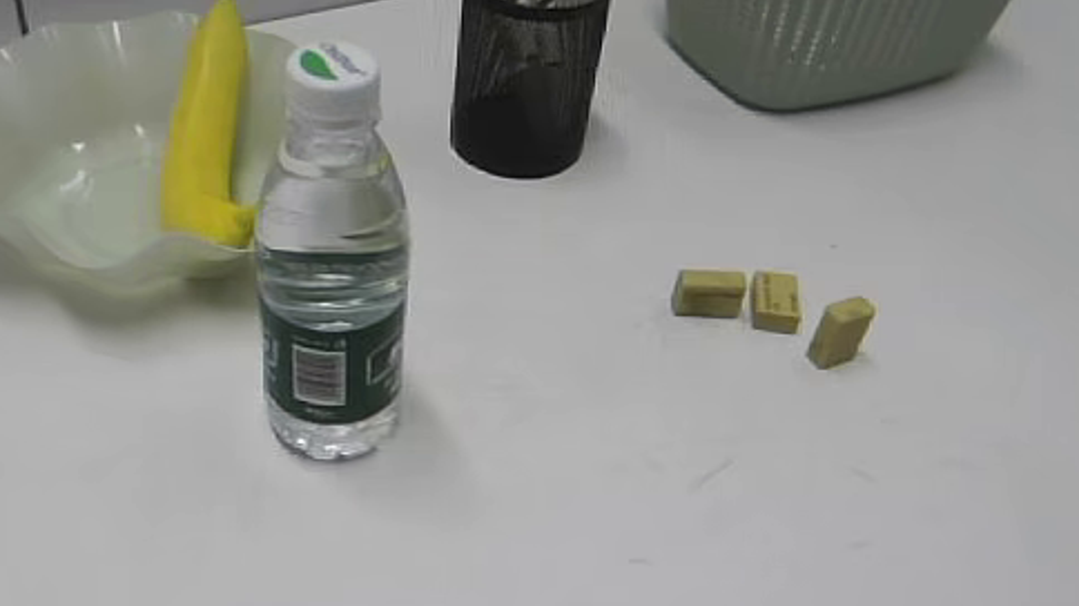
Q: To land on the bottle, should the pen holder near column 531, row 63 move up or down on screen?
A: Down
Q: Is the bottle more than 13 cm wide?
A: No
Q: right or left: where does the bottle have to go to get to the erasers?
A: Right
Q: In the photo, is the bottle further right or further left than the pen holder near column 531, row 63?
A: Left
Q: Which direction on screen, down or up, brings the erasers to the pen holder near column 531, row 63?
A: Up
